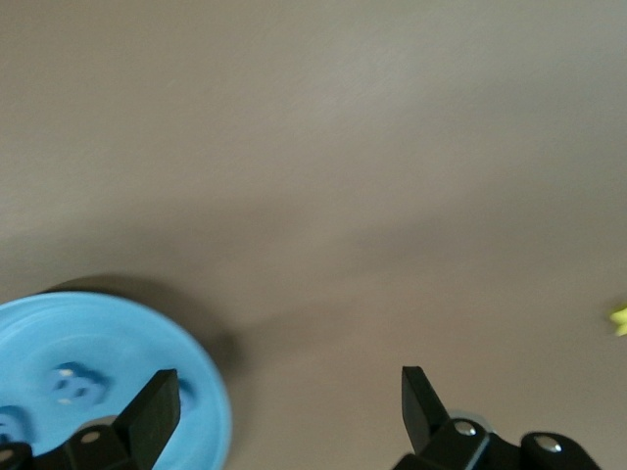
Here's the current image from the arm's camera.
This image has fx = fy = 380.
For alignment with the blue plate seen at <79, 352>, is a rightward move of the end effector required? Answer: Nope.
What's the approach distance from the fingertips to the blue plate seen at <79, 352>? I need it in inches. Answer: 3.9 inches.
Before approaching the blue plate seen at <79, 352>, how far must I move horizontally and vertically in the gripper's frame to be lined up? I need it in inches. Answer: 6.1 inches to the left, 1.3 inches down.
